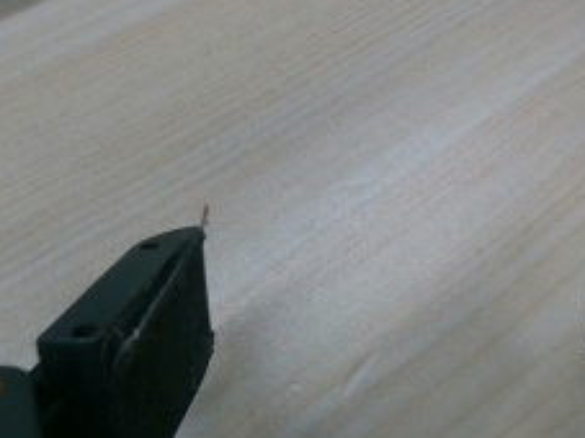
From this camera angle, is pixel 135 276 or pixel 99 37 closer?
pixel 135 276

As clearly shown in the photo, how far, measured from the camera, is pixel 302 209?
13.2 centimetres

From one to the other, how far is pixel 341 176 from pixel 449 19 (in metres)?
0.061

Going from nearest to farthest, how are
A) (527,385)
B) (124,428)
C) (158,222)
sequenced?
(124,428), (527,385), (158,222)

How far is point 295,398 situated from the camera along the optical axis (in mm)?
114

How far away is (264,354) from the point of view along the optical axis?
11.8 cm

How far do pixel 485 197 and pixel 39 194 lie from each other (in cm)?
10.5

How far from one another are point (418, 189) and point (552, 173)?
0.034 m

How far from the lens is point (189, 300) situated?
0.087 meters

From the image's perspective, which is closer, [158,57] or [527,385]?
[527,385]

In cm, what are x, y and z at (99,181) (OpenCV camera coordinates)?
(-4.5, -0.9, 13.7)

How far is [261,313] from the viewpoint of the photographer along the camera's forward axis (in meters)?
0.122

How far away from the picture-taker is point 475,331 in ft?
0.385

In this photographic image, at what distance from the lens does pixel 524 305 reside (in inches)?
4.69

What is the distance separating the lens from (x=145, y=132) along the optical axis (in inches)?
5.61

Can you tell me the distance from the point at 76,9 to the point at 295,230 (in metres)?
0.091

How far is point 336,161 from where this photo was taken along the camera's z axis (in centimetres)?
13.7

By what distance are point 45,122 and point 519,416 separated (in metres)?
0.129

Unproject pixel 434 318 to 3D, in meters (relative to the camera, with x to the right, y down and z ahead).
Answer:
(0.031, 0.022, 0.119)

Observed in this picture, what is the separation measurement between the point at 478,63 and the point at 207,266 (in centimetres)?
9.0

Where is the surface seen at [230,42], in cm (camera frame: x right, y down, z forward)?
(-1.6, -4.8, 15.4)

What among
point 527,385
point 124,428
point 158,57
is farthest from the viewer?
point 158,57

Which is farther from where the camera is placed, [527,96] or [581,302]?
[527,96]
